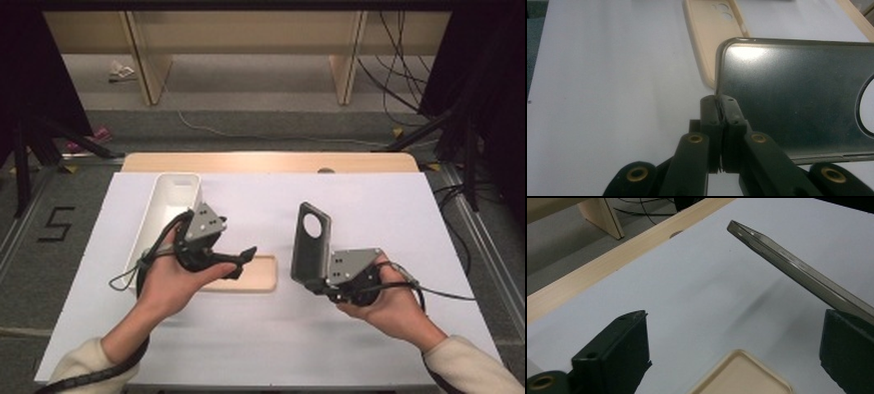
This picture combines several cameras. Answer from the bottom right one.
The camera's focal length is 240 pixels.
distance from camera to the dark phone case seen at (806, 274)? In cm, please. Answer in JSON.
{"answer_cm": 18.2}
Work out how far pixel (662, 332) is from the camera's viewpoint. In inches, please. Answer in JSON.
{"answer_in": 12.0}
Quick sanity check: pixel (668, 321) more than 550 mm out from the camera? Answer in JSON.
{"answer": false}
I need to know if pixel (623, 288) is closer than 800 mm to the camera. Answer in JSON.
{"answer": true}
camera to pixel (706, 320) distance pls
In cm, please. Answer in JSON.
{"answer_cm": 30.8}
